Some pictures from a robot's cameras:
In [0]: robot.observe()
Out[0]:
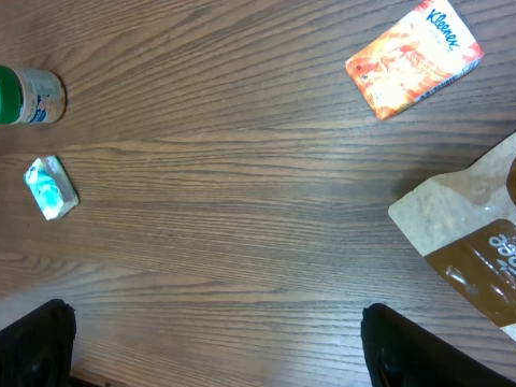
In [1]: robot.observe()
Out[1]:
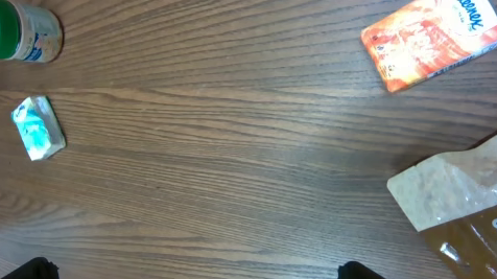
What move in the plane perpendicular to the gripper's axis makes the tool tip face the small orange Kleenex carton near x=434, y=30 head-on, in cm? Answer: Just 15.8cm to the right and 5.2cm up.
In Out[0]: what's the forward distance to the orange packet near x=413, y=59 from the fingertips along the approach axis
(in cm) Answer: The orange packet near x=413, y=59: 18.6cm.
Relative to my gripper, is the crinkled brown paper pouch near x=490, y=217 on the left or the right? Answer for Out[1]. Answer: Looks like right.
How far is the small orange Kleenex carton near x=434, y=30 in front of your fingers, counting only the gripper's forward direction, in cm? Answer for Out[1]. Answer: The small orange Kleenex carton near x=434, y=30 is 17.5cm ahead.
